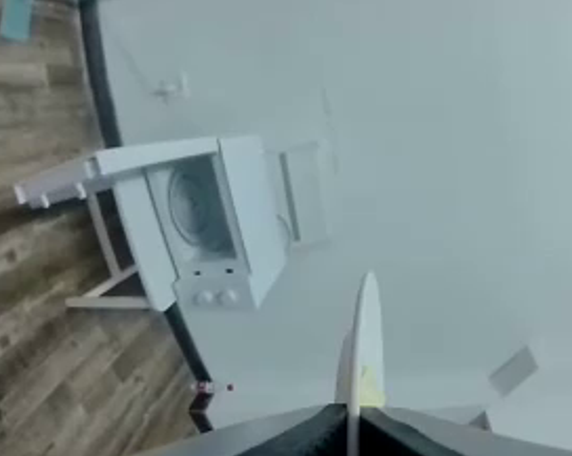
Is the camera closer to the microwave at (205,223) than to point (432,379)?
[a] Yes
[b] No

a

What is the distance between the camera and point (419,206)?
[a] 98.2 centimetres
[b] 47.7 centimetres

a

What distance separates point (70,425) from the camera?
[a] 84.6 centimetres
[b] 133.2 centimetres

a

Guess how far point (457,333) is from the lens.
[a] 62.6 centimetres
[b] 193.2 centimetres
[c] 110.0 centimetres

c

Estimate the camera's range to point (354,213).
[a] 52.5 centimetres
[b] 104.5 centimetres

b

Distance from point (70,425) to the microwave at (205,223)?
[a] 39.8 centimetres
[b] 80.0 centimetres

b

